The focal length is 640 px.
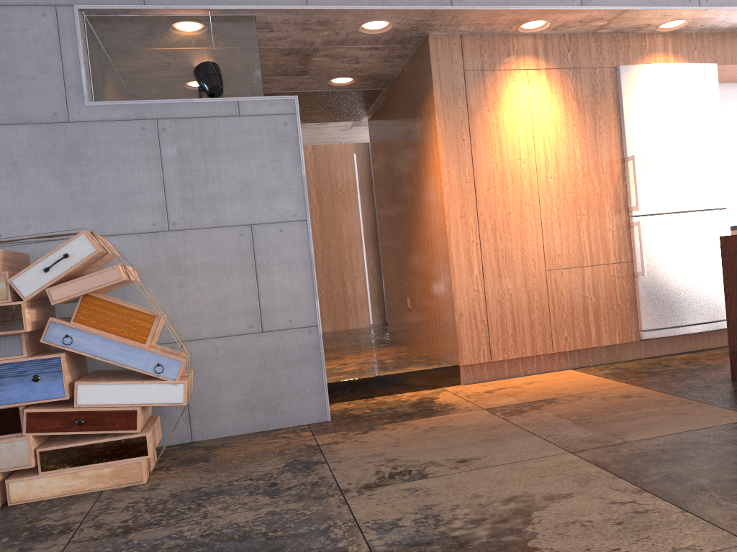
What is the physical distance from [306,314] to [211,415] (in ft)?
2.87

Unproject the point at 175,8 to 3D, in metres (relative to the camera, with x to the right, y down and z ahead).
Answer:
(-1.37, -1.75, 3.97)

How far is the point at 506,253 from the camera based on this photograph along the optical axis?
16.5 feet

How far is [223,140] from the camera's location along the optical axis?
4038 millimetres

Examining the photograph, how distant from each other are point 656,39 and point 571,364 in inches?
111

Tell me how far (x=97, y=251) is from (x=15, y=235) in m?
0.99

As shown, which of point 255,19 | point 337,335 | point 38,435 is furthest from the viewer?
point 337,335

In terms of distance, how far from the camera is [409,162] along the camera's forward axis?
18.8 feet

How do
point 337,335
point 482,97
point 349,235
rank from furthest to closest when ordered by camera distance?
point 349,235, point 337,335, point 482,97

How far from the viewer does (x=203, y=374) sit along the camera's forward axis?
4017mm

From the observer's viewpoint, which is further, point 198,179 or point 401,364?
point 401,364

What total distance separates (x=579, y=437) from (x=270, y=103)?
2760mm

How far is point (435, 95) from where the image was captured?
4881mm

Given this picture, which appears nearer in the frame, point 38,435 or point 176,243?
point 38,435

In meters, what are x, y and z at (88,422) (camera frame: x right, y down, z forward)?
(-1.53, 0.66, 3.17)

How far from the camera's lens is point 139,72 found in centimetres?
402

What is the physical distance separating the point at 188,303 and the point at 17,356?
1050mm

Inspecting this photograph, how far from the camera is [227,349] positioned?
406 centimetres

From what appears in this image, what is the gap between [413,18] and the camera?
451cm

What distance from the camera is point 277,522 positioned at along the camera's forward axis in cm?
253

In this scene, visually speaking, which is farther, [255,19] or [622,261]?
[622,261]

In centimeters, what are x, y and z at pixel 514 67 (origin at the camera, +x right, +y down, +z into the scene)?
(94, -176, 504)

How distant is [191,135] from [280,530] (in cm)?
259
